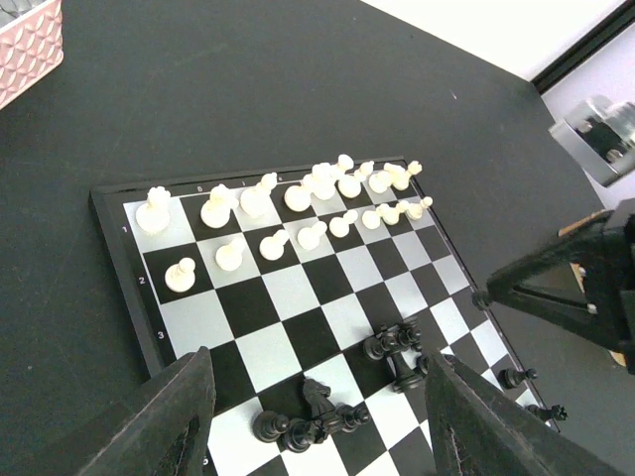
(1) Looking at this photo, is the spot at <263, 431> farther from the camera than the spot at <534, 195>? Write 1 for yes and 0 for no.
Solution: 0
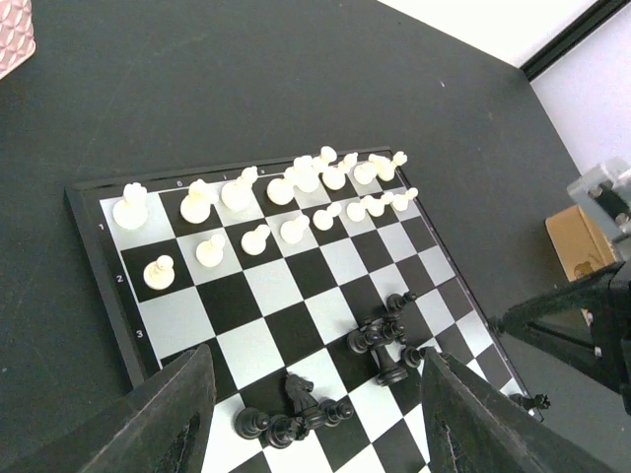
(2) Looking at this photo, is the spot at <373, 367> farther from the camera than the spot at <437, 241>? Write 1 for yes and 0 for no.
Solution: 0
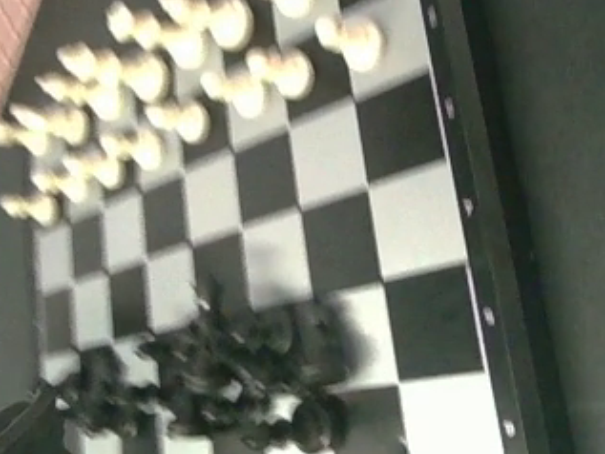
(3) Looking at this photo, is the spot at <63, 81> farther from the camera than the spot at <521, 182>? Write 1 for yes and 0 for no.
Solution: 1
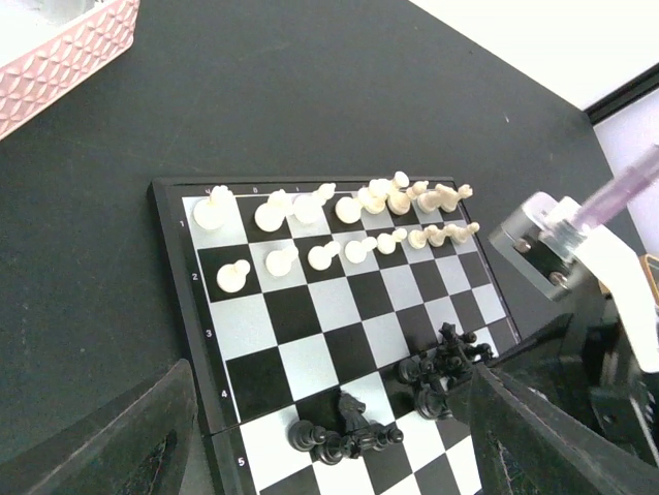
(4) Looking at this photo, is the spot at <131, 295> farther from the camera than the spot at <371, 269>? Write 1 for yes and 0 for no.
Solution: 0
